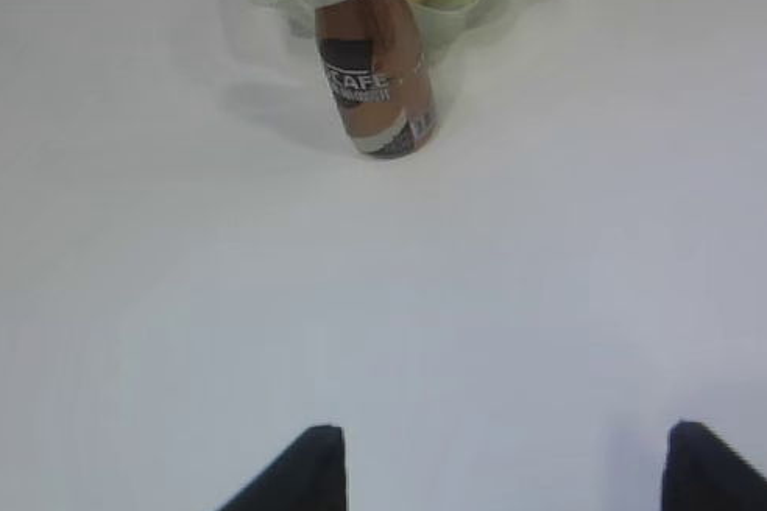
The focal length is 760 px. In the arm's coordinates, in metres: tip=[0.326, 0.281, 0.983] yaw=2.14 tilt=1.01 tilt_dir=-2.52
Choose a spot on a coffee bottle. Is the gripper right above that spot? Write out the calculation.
Coffee bottle: pixel (367, 25)
Spot straight below the gripper: below the image
Offset right in the image ~ -0.081 m
Offset up in the image ~ 0.302 m
Image right, in the arm's axes = (cos(yaw), sin(yaw)) = (cos(2.14), sin(2.14)) = (-0.539, 0.842)
Image up, in the arm's axes = (-sin(yaw), cos(yaw)) = (-0.842, -0.539)
Move = offset right * image right + offset up * image up = -0.081 * (-0.539, 0.842) + 0.302 * (-0.842, -0.539) = (-0.211, -0.231) m
Goal = tip + move = (0.326, 0.281) + (-0.211, -0.231) = (0.115, 0.050) m
Distance to move = sqrt((-0.211)**2 + (-0.231)**2) = 0.313 m
Lined up (within 0.02 m)? 0.313 >= 0.02, so no
